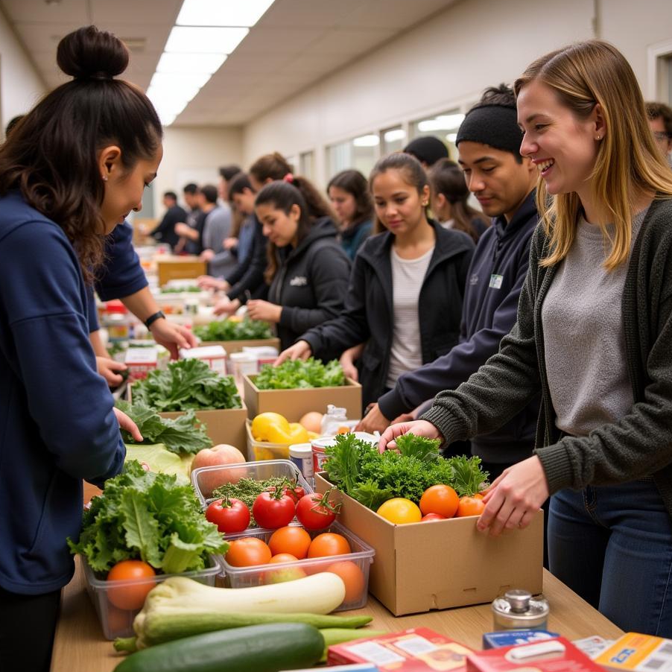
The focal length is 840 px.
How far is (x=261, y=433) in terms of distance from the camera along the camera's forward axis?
2403 millimetres

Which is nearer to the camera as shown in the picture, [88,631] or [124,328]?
[88,631]

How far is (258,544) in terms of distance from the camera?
1.54 meters

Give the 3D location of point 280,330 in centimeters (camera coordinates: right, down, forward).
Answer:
(-28, -3, 427)

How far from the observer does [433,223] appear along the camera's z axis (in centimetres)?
330

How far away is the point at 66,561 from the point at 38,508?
0.38ft

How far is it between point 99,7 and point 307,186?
3796 millimetres

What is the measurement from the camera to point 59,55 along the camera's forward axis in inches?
60.5

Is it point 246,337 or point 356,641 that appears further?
point 246,337

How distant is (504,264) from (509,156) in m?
0.31

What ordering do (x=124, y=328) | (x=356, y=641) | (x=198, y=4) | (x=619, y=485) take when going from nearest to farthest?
(x=356, y=641) < (x=619, y=485) < (x=124, y=328) < (x=198, y=4)

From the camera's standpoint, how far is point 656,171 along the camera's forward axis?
155 centimetres

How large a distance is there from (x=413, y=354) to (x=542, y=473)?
178cm

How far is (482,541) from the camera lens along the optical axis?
1.54 metres

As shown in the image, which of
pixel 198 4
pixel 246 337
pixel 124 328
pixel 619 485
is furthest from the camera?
pixel 198 4

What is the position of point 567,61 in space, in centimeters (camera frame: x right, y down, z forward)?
(43, -51, 156)

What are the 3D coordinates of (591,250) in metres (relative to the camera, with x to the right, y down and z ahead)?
(0.50, -0.17, 1.65)

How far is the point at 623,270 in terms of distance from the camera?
1.54 meters

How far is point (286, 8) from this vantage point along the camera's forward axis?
23.4 feet

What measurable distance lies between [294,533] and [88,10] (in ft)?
22.3

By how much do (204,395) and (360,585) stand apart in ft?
4.16

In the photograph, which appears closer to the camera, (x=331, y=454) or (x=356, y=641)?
(x=356, y=641)

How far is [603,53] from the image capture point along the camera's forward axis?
5.08 ft
